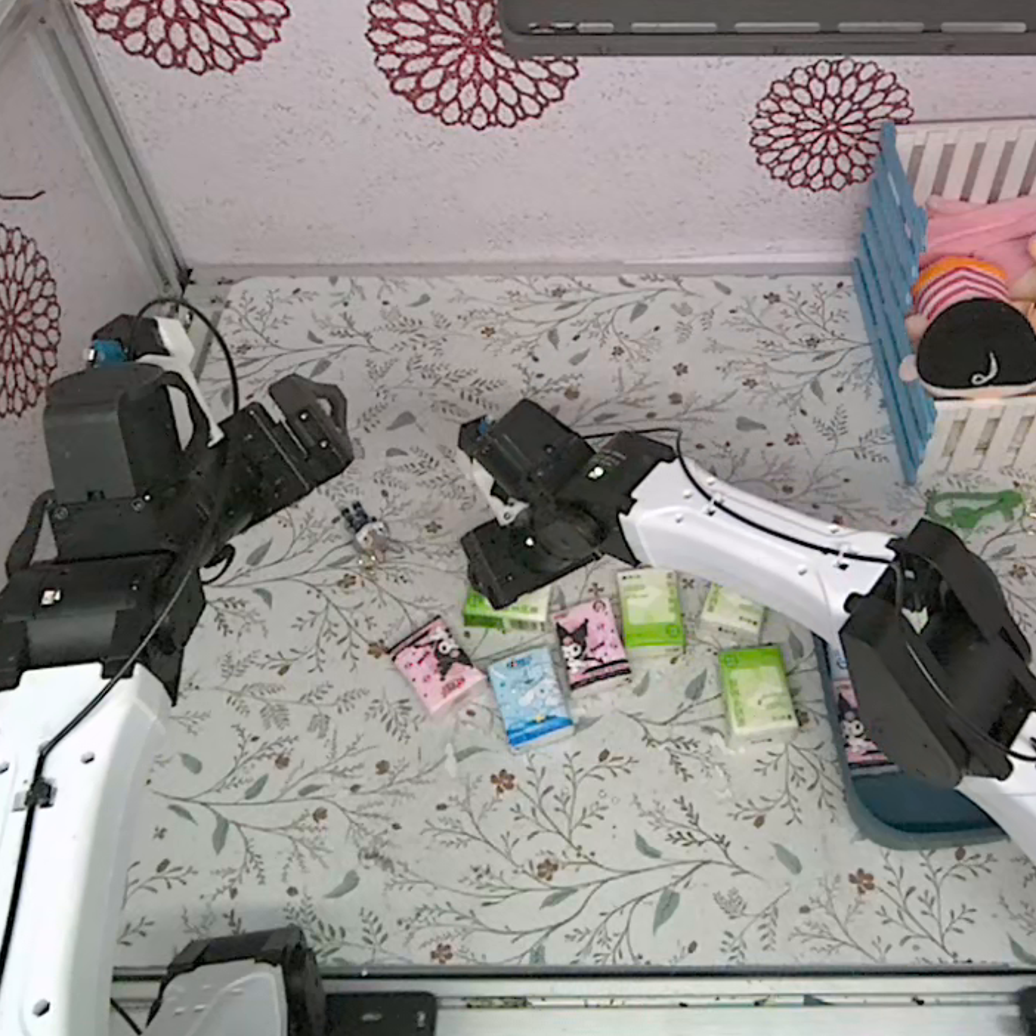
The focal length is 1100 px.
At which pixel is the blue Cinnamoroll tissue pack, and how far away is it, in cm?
(531, 696), 89.9 cm
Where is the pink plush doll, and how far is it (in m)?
(977, 249), 1.140 m
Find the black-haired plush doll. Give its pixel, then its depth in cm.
(974, 342), 101.9 cm
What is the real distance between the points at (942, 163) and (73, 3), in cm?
84.4
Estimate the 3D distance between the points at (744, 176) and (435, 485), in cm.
47.2
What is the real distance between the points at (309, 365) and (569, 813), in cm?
55.1
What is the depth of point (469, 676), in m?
0.91
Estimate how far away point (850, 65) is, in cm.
109.8
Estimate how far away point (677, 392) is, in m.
1.13
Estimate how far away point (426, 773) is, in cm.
88.7
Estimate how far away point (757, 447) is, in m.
1.09
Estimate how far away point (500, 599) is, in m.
0.87
